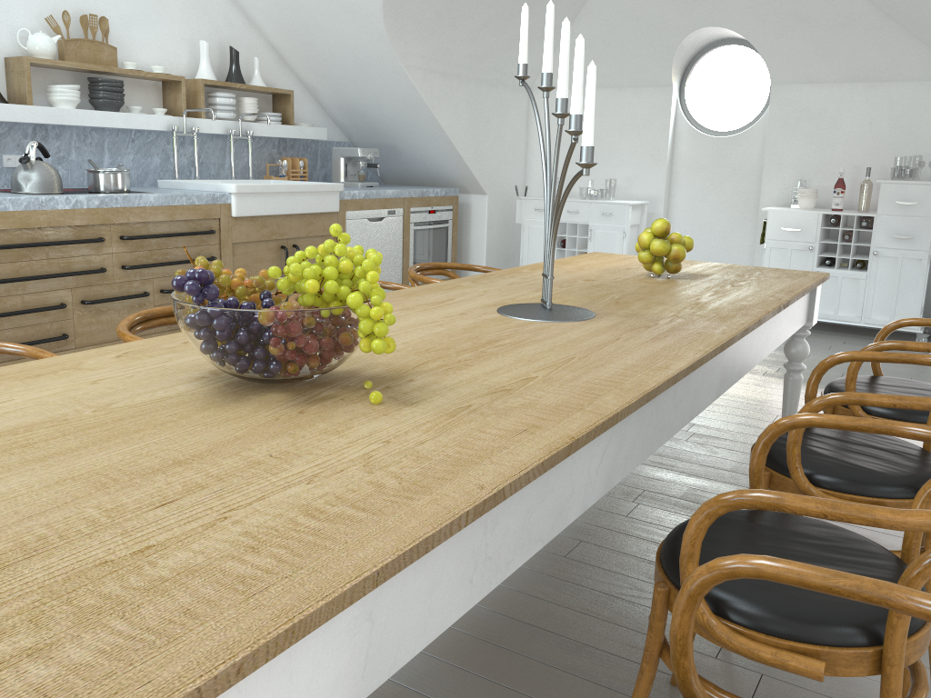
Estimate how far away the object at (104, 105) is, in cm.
501.8
